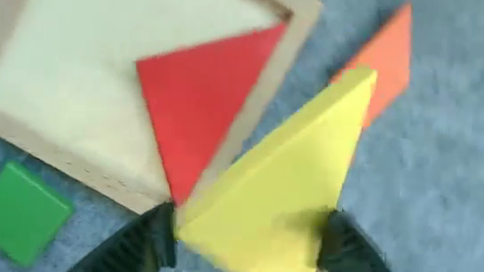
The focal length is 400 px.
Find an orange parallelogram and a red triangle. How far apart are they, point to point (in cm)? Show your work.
Orange parallelogram: at (382, 60), depth ≈ 17.8 cm
Red triangle: at (195, 109), depth ≈ 17.7 cm
Gap in the image plane ≈ 8.6 cm
Depth gap = 17.8 - 17.7 = 0.1 cm
Straight-line distance = √(gap in the image plane² + depth gap²) = √(8.6² + 0.1²) = 8.6 cm
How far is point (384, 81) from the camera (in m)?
0.180
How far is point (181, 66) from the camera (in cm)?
17.4
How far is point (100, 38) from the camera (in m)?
0.177
